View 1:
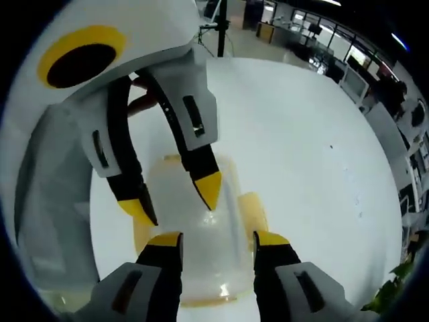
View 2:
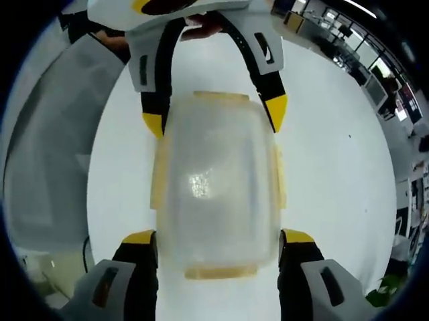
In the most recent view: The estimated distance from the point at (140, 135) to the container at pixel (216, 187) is 144mm.
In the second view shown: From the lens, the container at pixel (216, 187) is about 149mm away.
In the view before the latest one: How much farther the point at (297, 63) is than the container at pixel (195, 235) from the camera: 2254mm.
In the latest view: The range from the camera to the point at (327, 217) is 186mm.
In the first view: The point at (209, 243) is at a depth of 190mm.
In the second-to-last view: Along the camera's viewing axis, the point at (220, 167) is 246mm out.
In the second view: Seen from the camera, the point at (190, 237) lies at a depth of 129mm.
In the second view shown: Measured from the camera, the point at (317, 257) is 54mm away.
